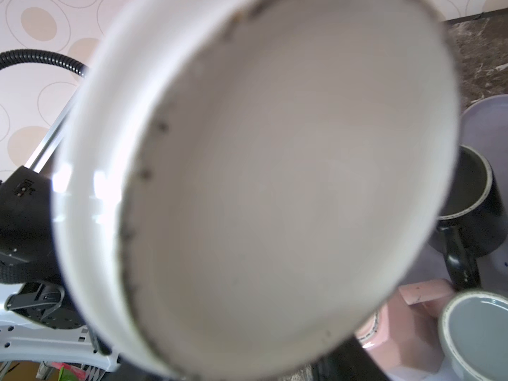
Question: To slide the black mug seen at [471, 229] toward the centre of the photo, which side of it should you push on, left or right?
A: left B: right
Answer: B

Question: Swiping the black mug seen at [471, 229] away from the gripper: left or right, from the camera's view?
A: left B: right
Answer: B

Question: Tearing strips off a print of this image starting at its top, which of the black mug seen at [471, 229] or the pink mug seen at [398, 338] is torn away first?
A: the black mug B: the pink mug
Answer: A

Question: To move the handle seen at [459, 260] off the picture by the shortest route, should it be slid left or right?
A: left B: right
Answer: B

